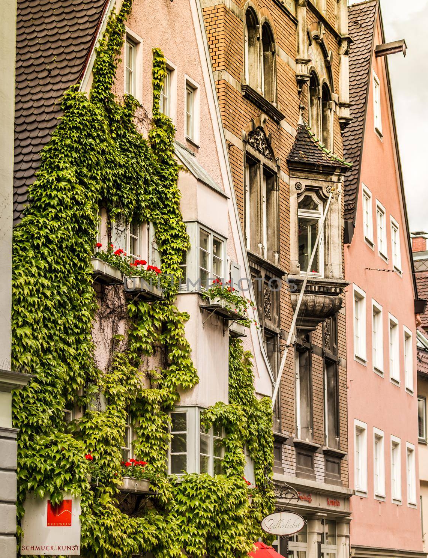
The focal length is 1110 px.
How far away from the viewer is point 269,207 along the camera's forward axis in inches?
1006

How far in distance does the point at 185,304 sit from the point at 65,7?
524cm

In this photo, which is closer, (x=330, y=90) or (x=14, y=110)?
(x=14, y=110)

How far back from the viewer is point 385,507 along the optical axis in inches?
1278

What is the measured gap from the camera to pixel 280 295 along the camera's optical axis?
84.2ft

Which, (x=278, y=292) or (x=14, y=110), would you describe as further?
(x=278, y=292)

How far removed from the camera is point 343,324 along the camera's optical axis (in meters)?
30.2

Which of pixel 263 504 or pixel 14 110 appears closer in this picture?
pixel 14 110

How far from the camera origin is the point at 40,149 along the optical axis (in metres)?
16.2

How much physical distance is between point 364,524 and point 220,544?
13.1 m

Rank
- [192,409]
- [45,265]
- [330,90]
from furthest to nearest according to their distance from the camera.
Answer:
[330,90]
[192,409]
[45,265]

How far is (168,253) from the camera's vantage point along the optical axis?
61.3 ft

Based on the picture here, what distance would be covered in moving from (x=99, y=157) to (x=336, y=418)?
14145 mm

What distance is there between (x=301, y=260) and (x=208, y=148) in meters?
6.49

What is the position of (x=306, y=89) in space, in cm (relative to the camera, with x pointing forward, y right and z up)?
(2840, 236, 483)

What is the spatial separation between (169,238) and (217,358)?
92.1 inches

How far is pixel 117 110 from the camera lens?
698 inches

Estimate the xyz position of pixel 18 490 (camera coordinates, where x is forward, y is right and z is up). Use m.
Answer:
(14.04, -2.47, -2.67)

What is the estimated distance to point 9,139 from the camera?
13736mm

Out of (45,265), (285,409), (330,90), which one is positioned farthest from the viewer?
(330,90)

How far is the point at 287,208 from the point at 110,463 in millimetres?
11806

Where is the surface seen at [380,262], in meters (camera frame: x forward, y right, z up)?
(34.40, 5.16, 0.50)

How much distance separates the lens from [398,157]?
1478 inches
